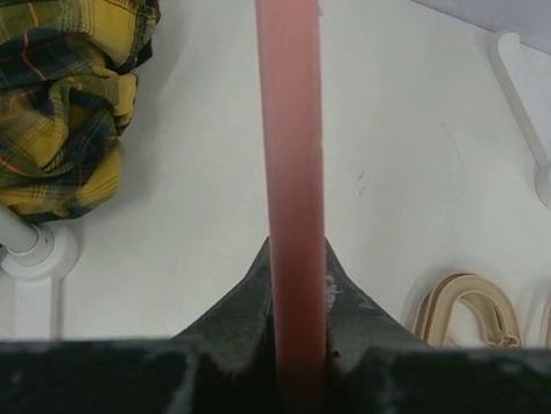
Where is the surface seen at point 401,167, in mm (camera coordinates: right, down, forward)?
(128, -40, 504)

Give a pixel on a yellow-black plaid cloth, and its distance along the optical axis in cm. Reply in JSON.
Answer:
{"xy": [1, 77], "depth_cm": 36.8}

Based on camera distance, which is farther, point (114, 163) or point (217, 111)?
point (217, 111)

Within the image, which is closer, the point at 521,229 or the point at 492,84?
the point at 521,229

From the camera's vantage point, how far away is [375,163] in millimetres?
503

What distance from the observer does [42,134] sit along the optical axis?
14.79 inches

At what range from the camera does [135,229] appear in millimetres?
467

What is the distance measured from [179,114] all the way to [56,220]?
0.155 meters

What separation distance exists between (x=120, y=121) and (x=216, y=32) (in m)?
0.162

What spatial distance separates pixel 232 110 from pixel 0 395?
0.493 meters

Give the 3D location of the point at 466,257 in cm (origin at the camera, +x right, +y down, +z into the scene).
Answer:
(18.4, 4.8, 47.6)

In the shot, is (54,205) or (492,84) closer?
(54,205)

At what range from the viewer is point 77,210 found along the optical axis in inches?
16.38

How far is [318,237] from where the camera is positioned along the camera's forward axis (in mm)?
70

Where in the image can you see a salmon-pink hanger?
(287, 77)

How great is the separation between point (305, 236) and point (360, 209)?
424 mm

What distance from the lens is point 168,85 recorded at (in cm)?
52.0

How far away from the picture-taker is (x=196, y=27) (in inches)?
21.49

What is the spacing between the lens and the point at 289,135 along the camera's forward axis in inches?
2.53
